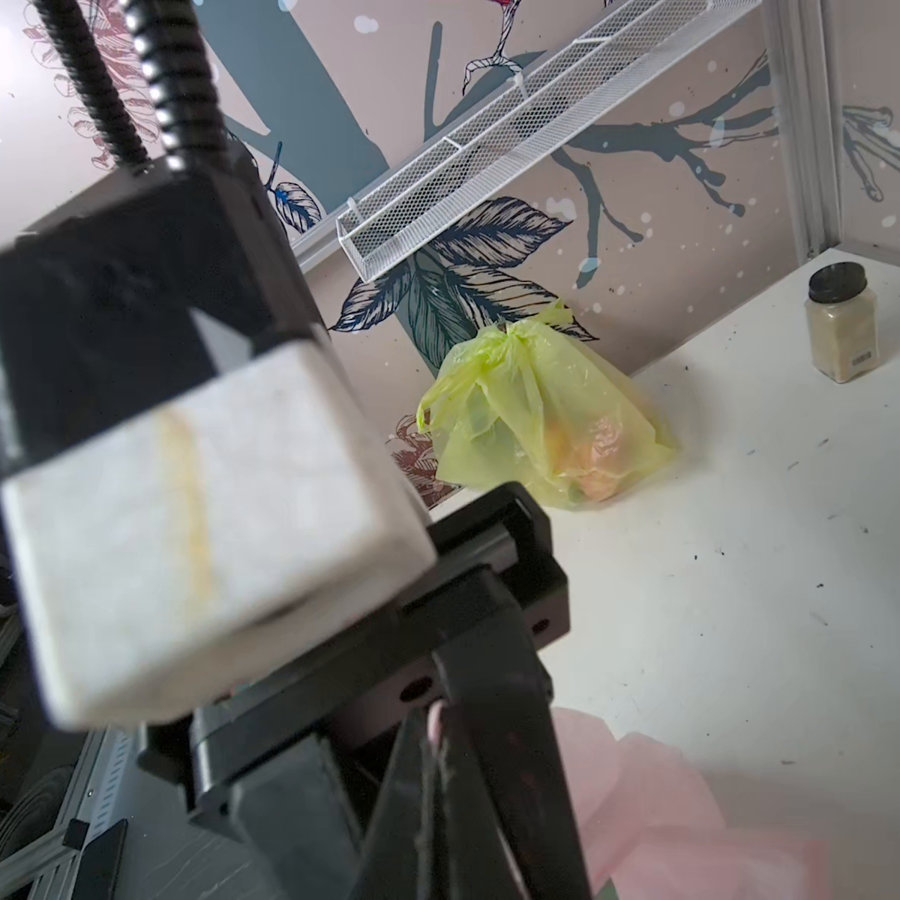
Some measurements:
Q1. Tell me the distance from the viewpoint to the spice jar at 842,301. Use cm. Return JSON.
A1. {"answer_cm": 46.6}

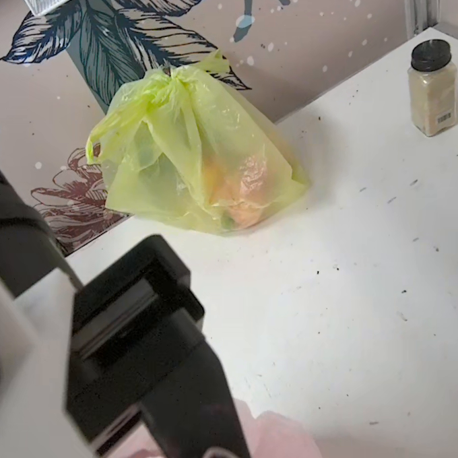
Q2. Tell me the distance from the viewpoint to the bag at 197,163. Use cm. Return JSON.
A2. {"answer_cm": 56.6}

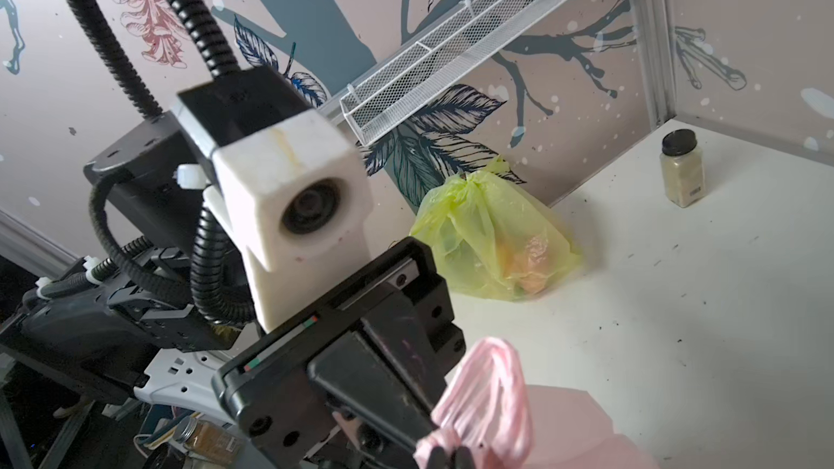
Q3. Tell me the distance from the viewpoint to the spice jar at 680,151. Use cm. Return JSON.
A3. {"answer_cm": 51.8}

